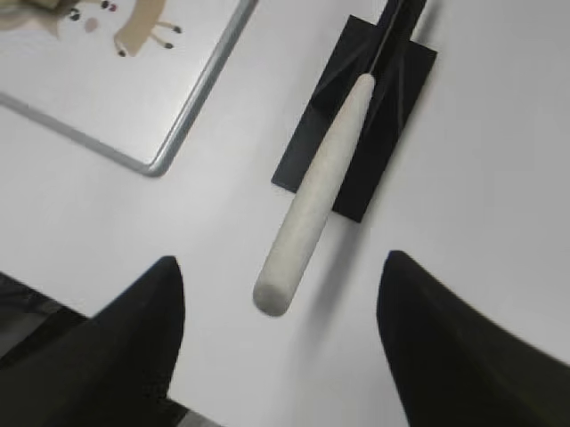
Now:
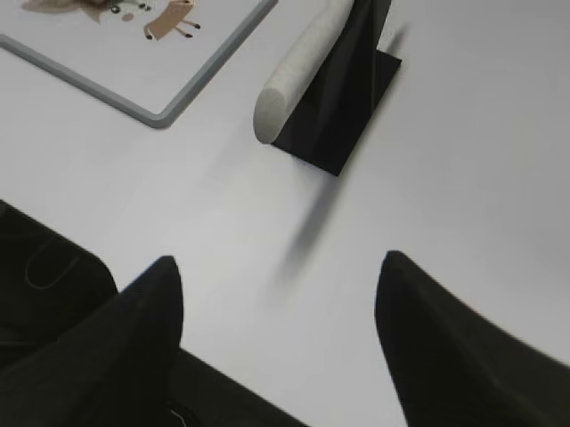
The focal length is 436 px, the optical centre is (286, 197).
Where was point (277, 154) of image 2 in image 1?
[289, 199]
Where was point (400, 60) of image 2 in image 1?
[435, 53]
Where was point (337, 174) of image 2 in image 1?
[358, 221]
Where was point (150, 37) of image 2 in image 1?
[122, 54]
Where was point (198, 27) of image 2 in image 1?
[178, 30]
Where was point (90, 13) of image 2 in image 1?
[45, 23]
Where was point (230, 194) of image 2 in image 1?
[242, 255]
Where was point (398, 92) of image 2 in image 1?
[429, 98]
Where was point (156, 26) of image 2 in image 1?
[127, 35]
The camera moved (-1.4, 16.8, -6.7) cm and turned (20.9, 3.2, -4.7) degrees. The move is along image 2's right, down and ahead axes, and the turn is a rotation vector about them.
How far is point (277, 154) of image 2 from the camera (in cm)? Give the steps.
Match in image 1: (289, 199)
Lens distortion: small
Corrected for the turn = (289, 199) rotated by (-20.9, -3.2, 4.7) degrees = (257, 365)
Shift in y = 365 - 154 = 211 px
Pixels from centre = 365 - 197 = 168 px
Depth = (focal length · move down - pixels from centre · move ahead) / shift = (436 · 16.8 - 168 · (-6.7)) / 211 = (7324.8 - (-1125.6)) / 211 = 8450.4 / 211 = 40.0 cm
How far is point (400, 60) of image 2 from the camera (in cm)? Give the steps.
Match in image 1: (435, 53)
Lens distortion: small
Corrected for the turn = (435, 53) rotated by (-20.9, -3.2, 4.7) degrees = (406, 229)
Shift in y = 229 - 60 = 169 px
Pixels from centre = 229 - 197 = 32 px
Depth = (focal length · move down - pixels from centre · move ahead) / shift = (436 · 16.8 - 32 · (-6.7)) / 169 = (7324.8 - (-214.4)) / 169 = 7539.2 / 169 = 44.6 cm
